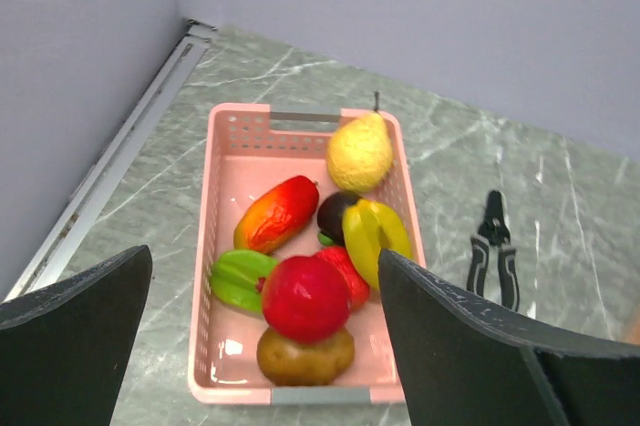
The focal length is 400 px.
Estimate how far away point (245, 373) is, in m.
0.38
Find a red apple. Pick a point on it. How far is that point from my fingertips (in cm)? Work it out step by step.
Where the fingertips would meet: at (263, 256), depth: about 14.9 cm
Red apple: at (304, 299), depth: about 31.0 cm
Forward = object depth - fingertip depth = 31.0 - 14.9 = 16.1 cm
Right of the fingertips: about 2.6 cm
Down from the fingertips: about 5.3 cm
Total distance = sqrt(forward^2 + right^2 + down^2) = sqrt(16.1^2 + 2.6^2 + 5.3^2) = 17.1 cm
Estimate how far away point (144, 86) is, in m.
0.58
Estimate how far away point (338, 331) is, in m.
0.36
